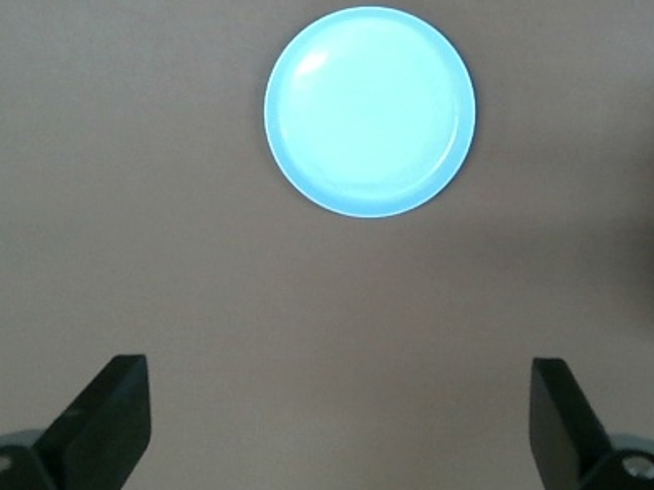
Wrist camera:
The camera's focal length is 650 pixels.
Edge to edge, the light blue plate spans 18.5 cm.
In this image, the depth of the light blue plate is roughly 58.4 cm.
